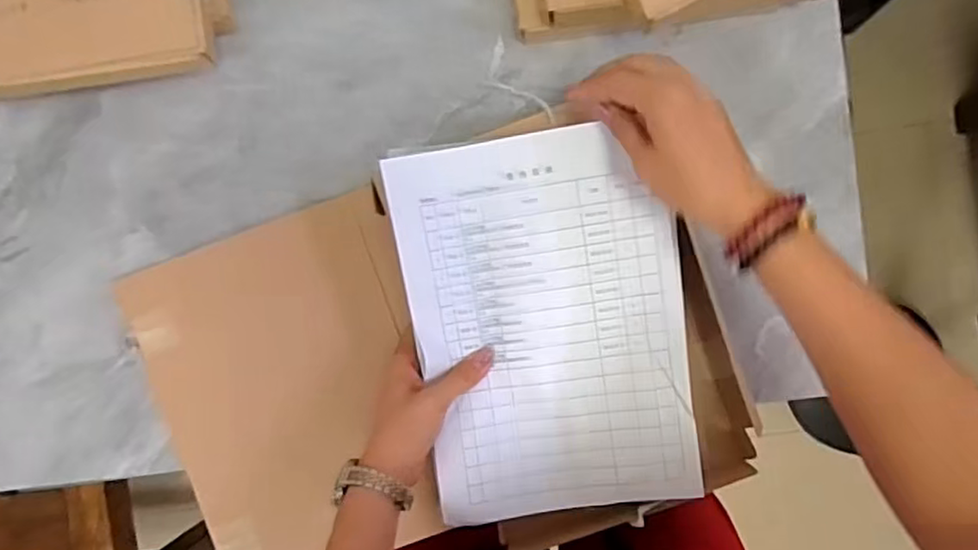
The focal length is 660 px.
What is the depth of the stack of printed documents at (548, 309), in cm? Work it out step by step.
Endpoints: (514, 135), (584, 509)
Real span ≈ 29.7 cm
Span in the image = √((584 − 514)² + (509 − 135)²) = 380 px
Depth = focal length × real span / span in the image = 660 × 29.7 / 380 = 51.6 cm
